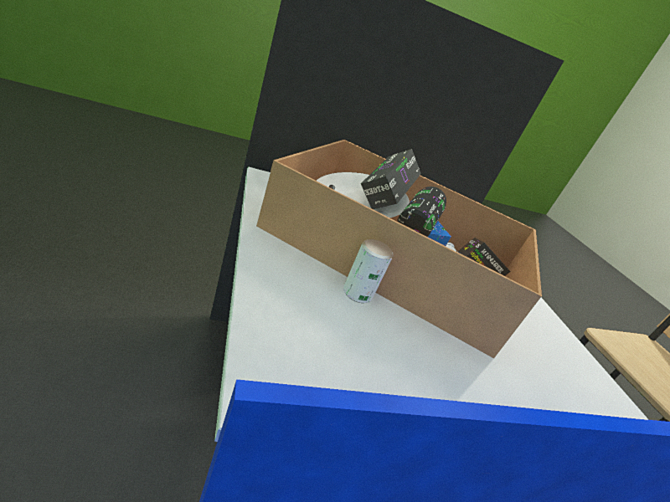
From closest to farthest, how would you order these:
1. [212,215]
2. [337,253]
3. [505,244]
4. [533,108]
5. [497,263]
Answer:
[337,253] → [497,263] → [505,244] → [533,108] → [212,215]

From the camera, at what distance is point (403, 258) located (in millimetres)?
810

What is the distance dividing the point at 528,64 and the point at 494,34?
0.505 ft

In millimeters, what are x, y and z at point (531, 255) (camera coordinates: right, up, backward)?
(466, -11, -931)

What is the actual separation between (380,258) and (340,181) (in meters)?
0.393

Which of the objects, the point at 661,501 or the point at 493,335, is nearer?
the point at 661,501

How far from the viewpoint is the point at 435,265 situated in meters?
0.786

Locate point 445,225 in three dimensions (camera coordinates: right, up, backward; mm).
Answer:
(323, 75, -1151)

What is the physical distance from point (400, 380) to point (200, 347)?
103.5 cm

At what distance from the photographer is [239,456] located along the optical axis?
361 mm

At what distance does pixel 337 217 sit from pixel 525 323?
547mm

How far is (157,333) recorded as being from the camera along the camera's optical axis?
147.3cm

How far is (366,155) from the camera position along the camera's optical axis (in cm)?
117.3

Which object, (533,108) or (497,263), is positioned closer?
(497,263)

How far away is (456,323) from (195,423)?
2.955 ft

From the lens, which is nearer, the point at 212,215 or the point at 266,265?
the point at 266,265

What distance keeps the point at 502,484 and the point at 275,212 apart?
2.160 feet

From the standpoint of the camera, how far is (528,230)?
106.4 centimetres

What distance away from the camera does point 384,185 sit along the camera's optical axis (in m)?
0.919

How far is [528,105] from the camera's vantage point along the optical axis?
1298mm

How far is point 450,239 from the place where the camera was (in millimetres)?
1159

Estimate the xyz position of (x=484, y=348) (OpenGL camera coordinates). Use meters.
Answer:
(0.307, -0.201, -0.807)

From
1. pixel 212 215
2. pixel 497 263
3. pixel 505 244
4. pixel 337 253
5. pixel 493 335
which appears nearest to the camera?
pixel 493 335
